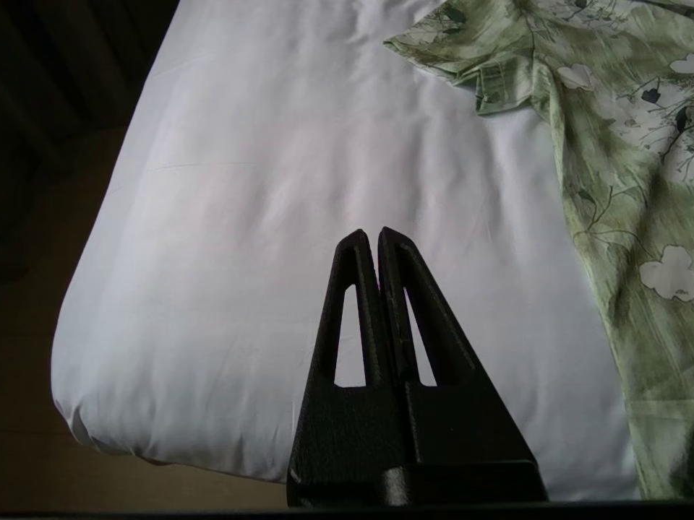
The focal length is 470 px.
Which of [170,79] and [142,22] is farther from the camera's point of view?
[142,22]

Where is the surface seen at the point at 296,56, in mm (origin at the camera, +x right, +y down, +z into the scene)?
(-54, -215, 497)

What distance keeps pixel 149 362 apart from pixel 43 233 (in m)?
1.12

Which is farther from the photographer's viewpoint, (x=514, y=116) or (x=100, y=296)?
(x=514, y=116)

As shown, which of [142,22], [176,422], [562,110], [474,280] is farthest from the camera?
[142,22]

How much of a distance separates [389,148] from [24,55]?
48.26 inches

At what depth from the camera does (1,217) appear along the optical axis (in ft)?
3.65

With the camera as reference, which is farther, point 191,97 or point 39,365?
point 39,365

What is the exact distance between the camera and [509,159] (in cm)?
41.5

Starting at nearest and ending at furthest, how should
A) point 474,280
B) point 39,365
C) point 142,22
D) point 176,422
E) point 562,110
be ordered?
point 176,422
point 474,280
point 562,110
point 39,365
point 142,22

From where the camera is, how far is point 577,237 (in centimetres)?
36.3

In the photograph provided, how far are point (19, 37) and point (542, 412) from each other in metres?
1.43

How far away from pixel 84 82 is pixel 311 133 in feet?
4.16

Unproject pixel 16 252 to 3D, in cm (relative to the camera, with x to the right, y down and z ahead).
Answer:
(-81.4, -1.8, 112.7)

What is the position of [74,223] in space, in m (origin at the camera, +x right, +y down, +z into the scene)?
(-0.720, -0.096, 1.215)

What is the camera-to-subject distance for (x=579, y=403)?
317mm

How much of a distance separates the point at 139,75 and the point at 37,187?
0.57 m

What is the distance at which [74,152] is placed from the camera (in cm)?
138.1

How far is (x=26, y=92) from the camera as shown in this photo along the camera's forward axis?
3.966 ft

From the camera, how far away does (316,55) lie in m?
0.50

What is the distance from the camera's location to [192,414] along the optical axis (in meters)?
0.30

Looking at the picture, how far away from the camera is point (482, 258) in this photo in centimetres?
35.9

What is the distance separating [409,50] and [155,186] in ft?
1.01
